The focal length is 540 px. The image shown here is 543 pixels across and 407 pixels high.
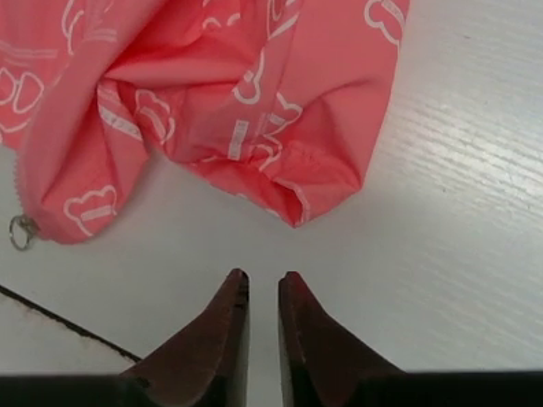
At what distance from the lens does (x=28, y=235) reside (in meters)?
0.297

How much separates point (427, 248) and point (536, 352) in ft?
0.225

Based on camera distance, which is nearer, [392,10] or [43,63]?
[392,10]

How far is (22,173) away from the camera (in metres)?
0.257

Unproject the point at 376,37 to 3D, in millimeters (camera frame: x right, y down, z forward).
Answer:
(42, -67, 221)

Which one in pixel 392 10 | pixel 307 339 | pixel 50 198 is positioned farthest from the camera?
pixel 50 198

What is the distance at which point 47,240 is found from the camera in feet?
0.968

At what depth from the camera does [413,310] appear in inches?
10.18

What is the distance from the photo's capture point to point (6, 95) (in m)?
0.295

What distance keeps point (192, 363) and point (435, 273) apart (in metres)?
0.194

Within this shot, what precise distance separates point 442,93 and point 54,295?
0.226m

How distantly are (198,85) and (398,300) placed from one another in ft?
0.445

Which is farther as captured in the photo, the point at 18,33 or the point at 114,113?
the point at 18,33

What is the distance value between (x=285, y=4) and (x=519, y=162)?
0.128 metres

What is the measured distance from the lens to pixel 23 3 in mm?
283

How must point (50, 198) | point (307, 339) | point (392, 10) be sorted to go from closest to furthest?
point (307, 339) → point (392, 10) → point (50, 198)

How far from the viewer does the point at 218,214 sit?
27.8 centimetres

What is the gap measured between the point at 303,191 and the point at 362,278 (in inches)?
2.50

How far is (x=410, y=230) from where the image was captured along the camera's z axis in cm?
25.8

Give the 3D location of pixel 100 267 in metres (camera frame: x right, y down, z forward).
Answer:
(-0.092, 0.035, 0.291)

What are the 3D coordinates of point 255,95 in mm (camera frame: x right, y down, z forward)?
(-7, -42, 213)

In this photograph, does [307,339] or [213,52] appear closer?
[307,339]

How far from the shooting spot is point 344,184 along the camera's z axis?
24.2 centimetres
